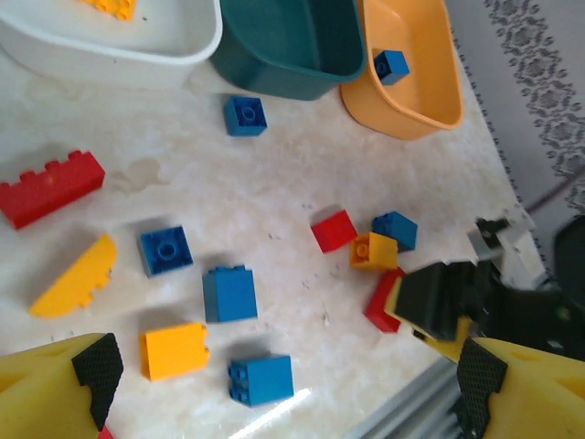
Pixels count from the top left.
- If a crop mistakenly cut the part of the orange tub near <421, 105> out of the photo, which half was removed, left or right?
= right
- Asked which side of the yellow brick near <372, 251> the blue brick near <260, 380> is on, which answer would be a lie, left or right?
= right
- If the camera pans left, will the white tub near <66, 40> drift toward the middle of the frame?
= yes
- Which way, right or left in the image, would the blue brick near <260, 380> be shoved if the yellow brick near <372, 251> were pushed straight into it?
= left
